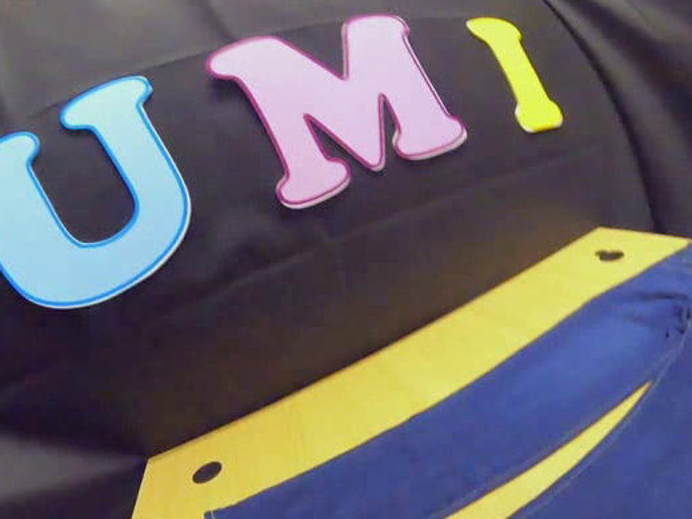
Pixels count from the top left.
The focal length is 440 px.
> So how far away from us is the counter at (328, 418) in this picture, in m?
Approx. 0.618 m
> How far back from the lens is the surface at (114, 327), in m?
Approx. 0.538 m
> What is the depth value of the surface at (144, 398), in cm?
Approx. 59.5 cm
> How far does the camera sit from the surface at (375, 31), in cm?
Approx. 61.8 cm
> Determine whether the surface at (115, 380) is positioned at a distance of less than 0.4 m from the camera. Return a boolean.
False
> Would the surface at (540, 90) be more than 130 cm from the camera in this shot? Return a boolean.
False
